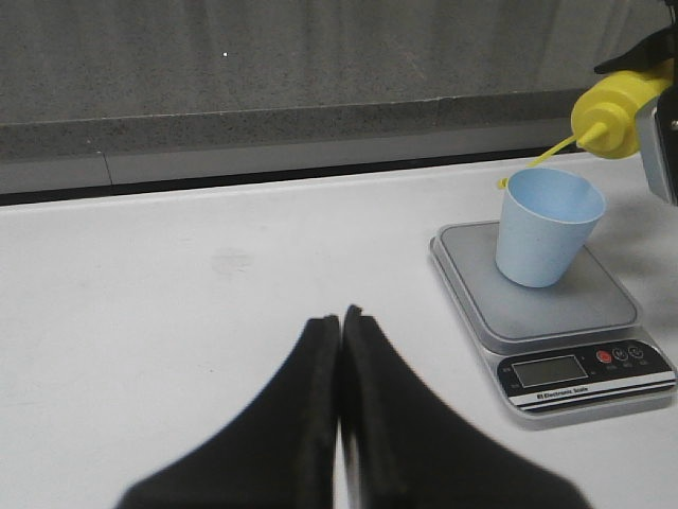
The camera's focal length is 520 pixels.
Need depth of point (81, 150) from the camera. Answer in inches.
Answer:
About 21.2in.
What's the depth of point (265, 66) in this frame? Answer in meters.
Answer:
Depth: 0.647m.
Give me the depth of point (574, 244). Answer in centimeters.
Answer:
It's roughly 41.0cm from the lens.
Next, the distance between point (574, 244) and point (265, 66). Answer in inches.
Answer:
Approximately 16.6in.
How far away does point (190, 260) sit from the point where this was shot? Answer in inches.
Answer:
The camera is 20.2in from point (190, 260).
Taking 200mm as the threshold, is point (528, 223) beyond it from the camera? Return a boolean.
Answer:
true
